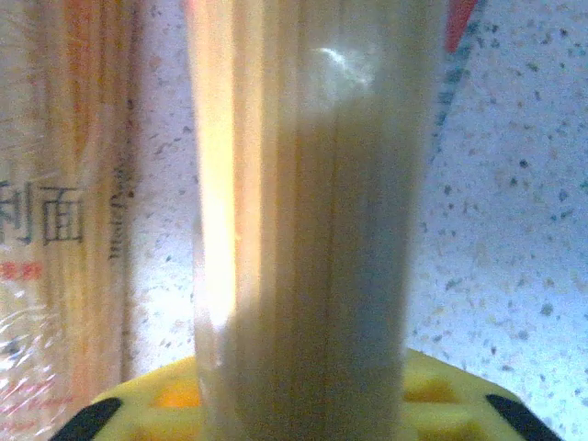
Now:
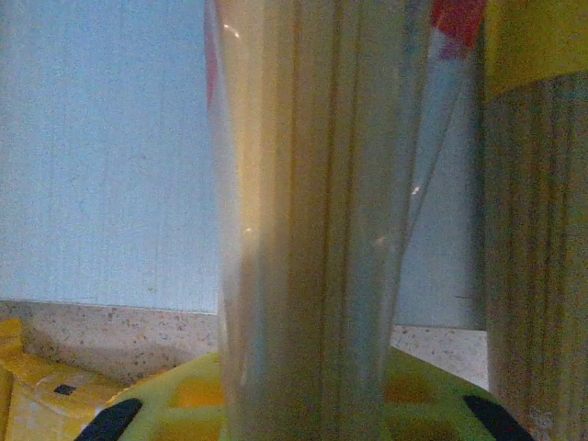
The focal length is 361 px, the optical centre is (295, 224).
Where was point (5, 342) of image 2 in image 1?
out of view
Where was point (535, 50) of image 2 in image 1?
out of view
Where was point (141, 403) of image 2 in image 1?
on the gripper
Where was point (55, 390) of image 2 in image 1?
out of view
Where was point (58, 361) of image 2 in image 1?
out of view
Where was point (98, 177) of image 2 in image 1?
out of view
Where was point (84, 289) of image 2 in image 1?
out of view
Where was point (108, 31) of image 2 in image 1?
out of view
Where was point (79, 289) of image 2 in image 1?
out of view
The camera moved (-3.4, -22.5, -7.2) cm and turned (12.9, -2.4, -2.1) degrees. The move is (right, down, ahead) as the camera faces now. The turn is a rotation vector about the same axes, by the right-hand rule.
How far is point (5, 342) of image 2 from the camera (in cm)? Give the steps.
In image 1: out of view, so can't triangulate
Depth by eye ≈ 18.6 cm
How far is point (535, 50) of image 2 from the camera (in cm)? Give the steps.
In image 1: out of view, so can't triangulate
Depth by eye ≈ 8.9 cm
